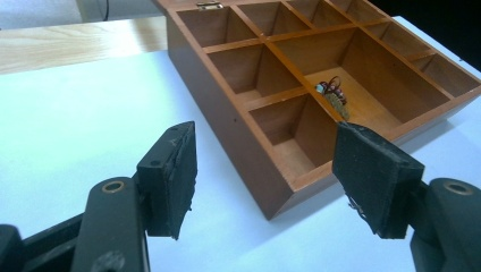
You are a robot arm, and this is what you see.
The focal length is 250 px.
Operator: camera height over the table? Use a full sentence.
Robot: The lens's height over the table is 6.7in.
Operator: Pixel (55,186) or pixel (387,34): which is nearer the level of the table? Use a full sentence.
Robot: The one that's lower is pixel (55,186).
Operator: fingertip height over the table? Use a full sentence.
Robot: The fingertips are 3.3in off the table.
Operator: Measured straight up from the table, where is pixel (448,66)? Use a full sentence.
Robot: Measured up from the table, pixel (448,66) is at 1.8in.
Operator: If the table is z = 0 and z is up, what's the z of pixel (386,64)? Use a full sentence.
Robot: Relative to the table, the height of pixel (386,64) is 1.6in.
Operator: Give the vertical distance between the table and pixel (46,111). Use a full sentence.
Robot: Pixel (46,111) is 0.0in above the table.
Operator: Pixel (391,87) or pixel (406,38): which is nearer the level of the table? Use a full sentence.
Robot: The one that's lower is pixel (391,87).
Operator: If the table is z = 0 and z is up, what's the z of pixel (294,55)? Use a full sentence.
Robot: Relative to the table, the height of pixel (294,55) is 1.3in.
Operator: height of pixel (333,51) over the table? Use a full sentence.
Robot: Pixel (333,51) is 1.0in above the table.
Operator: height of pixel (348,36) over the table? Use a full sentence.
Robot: Relative to the table, the height of pixel (348,36) is 1.6in.
